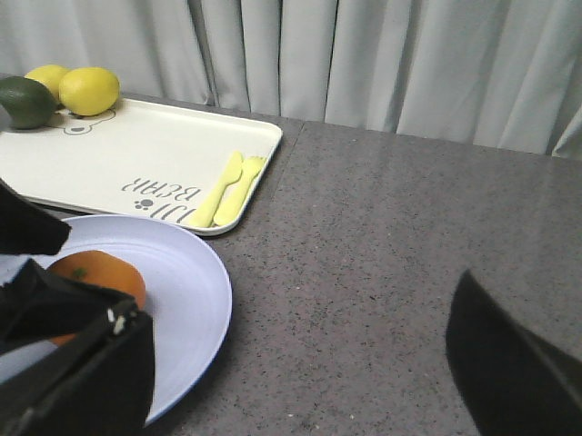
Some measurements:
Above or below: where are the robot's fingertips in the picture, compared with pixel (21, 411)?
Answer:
The robot's fingertips appear above pixel (21, 411) in the picture.
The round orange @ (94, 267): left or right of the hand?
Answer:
The answer is left.
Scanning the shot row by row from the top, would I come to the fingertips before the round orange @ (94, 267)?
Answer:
No.
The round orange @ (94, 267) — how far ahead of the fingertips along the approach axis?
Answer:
Approximately 18.9 centimeters.
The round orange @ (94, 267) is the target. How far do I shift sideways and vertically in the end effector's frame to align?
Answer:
Go 14.3 centimeters to the left and 8.3 centimeters down.
